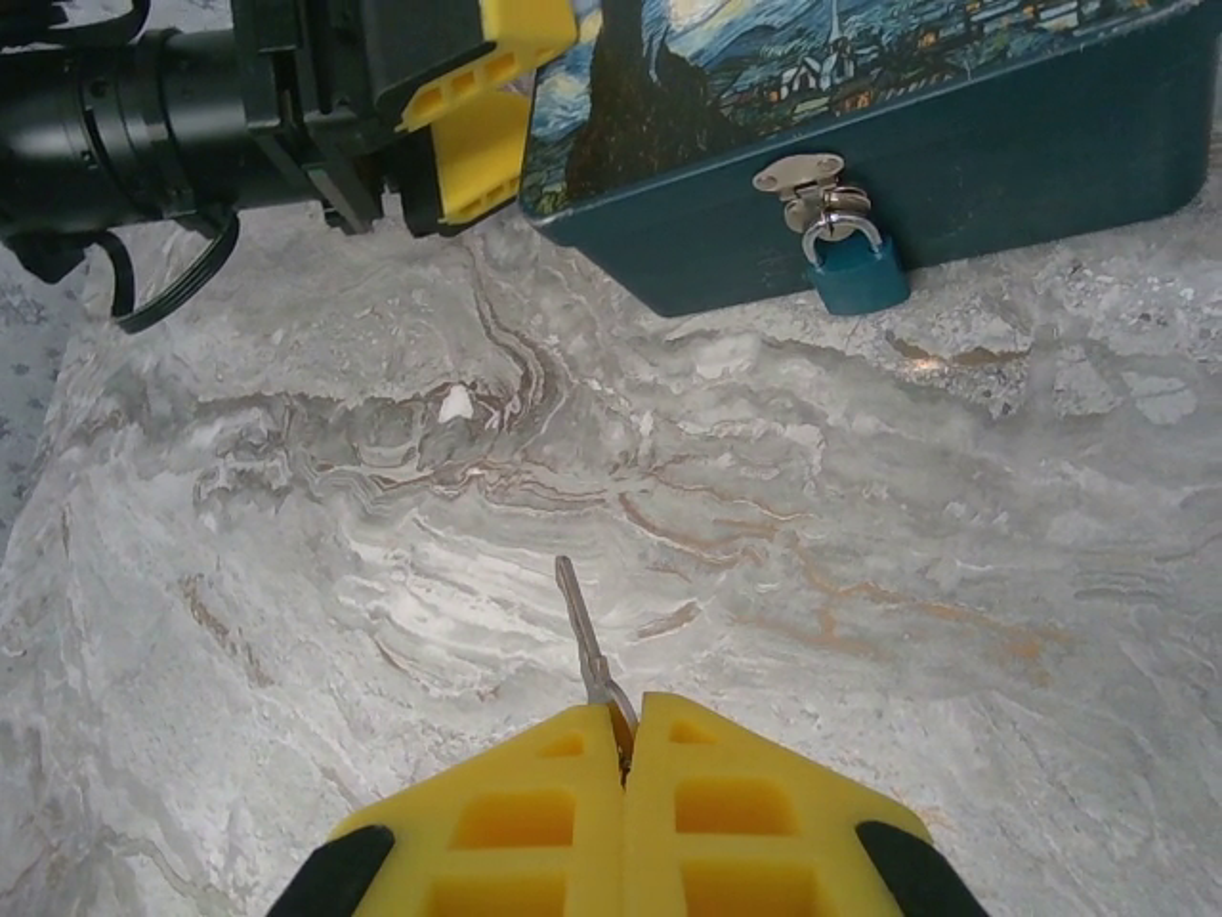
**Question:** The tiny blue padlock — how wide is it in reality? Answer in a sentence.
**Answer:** Measured across, the tiny blue padlock comes to 1.0in.

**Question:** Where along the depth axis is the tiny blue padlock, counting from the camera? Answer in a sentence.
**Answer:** The tiny blue padlock is at a depth of 8.6in.

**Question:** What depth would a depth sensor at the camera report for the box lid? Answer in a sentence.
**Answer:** The z-distance from the camera to the box lid is 8.0in.

